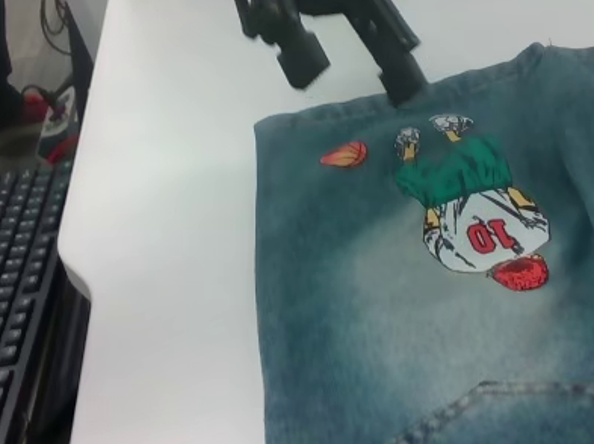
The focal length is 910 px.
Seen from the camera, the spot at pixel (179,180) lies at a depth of 52.8 centimeters.
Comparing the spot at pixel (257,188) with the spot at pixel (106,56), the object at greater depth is the spot at pixel (106,56).
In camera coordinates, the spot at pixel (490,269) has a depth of 42.3 centimeters.
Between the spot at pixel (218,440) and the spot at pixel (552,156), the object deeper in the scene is the spot at pixel (552,156).
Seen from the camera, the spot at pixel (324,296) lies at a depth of 42.8 centimeters.
